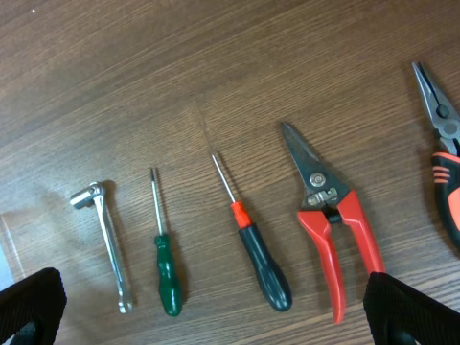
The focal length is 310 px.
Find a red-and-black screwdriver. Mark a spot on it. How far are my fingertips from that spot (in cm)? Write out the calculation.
Where the fingertips would meet: pixel (213, 285), depth: about 9.5 cm
Red-and-black screwdriver: pixel (272, 282), depth: about 25.6 cm
Forward = object depth - fingertip depth = 25.6 - 9.5 = 16.1 cm
Right of the fingertips: about 4.9 cm
Down from the fingertips: about 5.7 cm
Distance = sqrt(forward^2 + right^2 + down^2) = sqrt(16.1^2 + 4.9^2 + 5.7^2) = 17.8 cm
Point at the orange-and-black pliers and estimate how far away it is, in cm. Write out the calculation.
Position in the image: (330, 201)
Opposite edges: (302, 226), (361, 205)
Apparent span = sqrt((361 - 302)^2 + (226 - 205)^2) = 63 px
Actual span: about 5.0 cm
Depth = focal length * actual span / apparent span = 310 * 5.0 / 63 = 24.6 cm
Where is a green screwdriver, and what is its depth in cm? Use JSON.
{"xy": [171, 288], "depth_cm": 27.7}
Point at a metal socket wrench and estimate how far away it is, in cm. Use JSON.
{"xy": [89, 195], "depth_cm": 30.5}
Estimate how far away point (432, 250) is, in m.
0.249
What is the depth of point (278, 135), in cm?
28.1
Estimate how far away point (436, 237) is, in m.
0.249
